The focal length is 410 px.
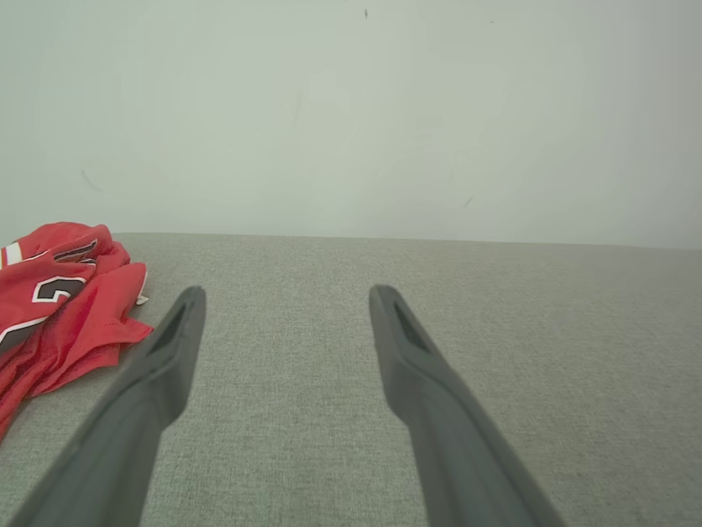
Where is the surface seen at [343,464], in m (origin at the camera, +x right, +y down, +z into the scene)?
(-0.004, 0.108, 0.214)

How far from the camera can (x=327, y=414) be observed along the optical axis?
0.24 m

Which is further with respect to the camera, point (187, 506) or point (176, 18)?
point (176, 18)

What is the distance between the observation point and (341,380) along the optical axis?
264mm

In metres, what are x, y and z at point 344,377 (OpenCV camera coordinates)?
(-0.004, 0.075, 0.266)

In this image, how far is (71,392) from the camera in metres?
0.23

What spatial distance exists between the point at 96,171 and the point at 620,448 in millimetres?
681

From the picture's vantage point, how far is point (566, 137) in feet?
2.17

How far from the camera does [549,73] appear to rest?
24.48 inches

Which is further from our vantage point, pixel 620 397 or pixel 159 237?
pixel 159 237

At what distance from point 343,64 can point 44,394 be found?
532mm

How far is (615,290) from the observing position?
422 mm

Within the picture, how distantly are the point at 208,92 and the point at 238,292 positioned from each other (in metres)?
0.36

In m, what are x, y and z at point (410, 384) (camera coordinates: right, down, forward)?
(0.012, 0.025, 0.086)

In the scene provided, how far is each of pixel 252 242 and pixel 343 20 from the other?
1.080 feet

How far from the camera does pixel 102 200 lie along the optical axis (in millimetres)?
595

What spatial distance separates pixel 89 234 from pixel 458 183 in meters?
0.53

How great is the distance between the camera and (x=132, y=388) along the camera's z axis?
6.9 cm

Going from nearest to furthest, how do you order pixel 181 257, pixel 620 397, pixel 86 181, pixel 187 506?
pixel 187 506 → pixel 620 397 → pixel 181 257 → pixel 86 181

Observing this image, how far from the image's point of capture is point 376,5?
0.56 m

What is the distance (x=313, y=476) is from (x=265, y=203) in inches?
19.25

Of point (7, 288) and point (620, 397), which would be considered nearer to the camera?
point (7, 288)

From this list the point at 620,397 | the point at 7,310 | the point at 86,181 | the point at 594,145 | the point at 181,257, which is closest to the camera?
the point at 7,310
